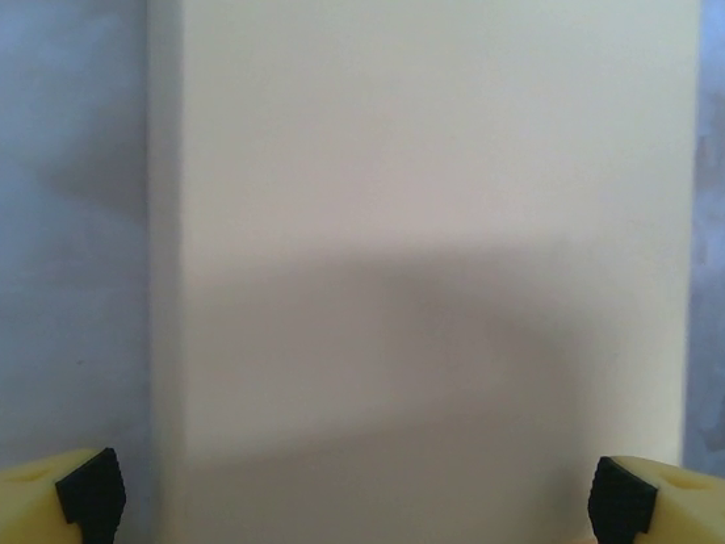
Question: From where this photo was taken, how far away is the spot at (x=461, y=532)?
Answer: Around 9 centimetres.

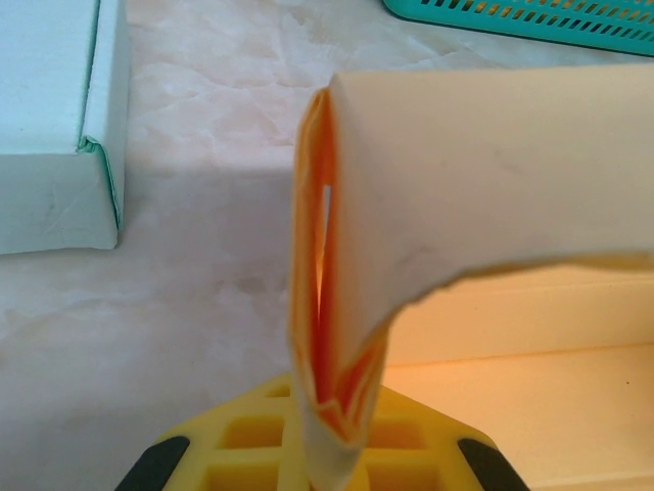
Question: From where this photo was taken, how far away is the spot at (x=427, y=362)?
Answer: Around 14 centimetres.

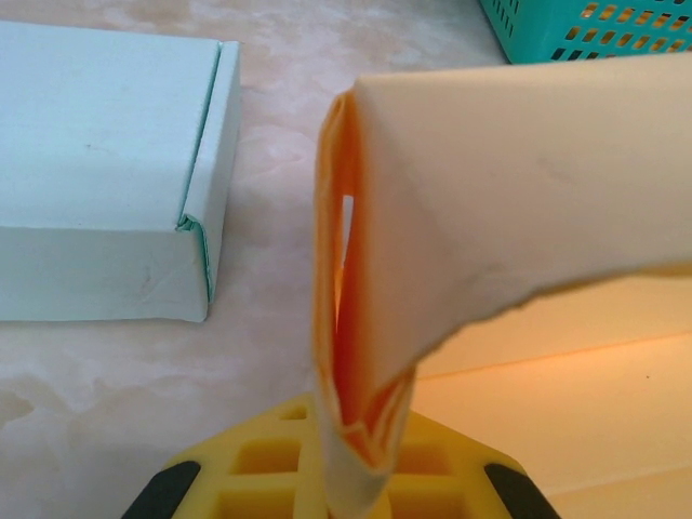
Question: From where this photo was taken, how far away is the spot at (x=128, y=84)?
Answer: Around 14 centimetres.

